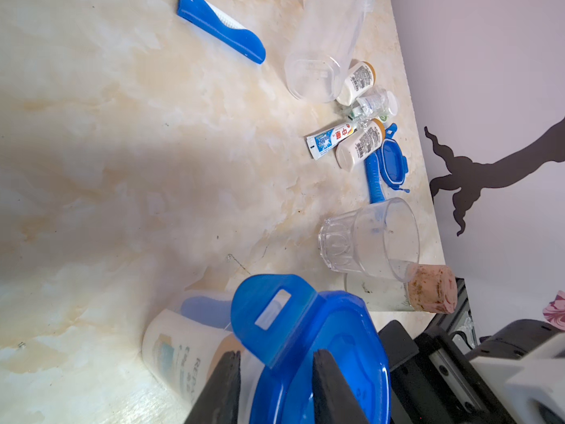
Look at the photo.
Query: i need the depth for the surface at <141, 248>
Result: 7.9 inches.
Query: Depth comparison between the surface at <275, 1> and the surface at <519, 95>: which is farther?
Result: The surface at <519, 95>.
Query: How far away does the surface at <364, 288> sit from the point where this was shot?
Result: 13.4 inches.
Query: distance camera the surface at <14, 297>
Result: 5.9 inches.
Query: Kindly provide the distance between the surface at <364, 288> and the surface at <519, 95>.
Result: 20.6 inches.
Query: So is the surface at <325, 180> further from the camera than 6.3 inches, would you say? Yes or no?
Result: Yes.
